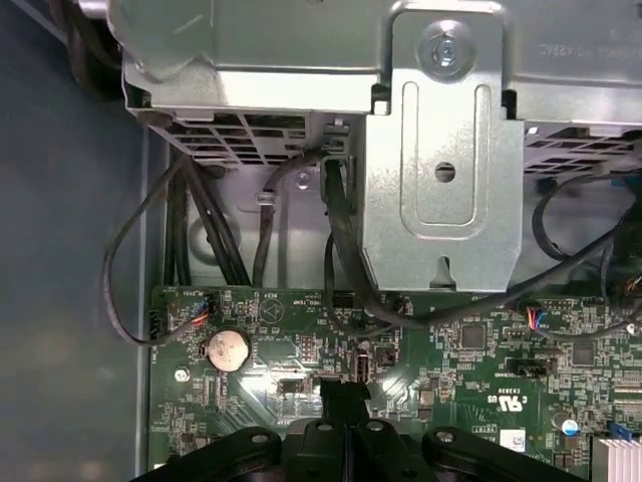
Query: Depth estimate for the spot at x=350, y=455, please. Answer in cm. Roughly is fine. Answer in JSON.
Result: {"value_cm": 11}
Query: Straight-line distance, the board @ x=302, y=351 to the spot at x=590, y=127, in cm? Roughly is fine. Answer in JSON.
Result: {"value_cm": 15}
Query: Seen from the camera, which is farther off, the board @ x=302, y=351 or the spot at x=30, y=278? Answer in JSON.
Result: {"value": "board @ x=302, y=351"}
Query: depth of the spot at x=590, y=127
Answer in cm. Roughly is fine. Answer in JSON.
Result: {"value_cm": 13}
Query: Am I right that the spot at x=495, y=378 is closer to the camera than the spot at x=89, y=199, or not? Answer in JSON.
Result: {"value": false}
Query: So is the spot at x=639, y=245 further from the camera than 7.3 cm, would you say? Answer in JSON.
Result: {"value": true}
Query: Where along the depth axis is the spot at x=537, y=303, counting from the camera, in cm? Roughly is fine. Answer in JSON.
Result: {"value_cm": 19}
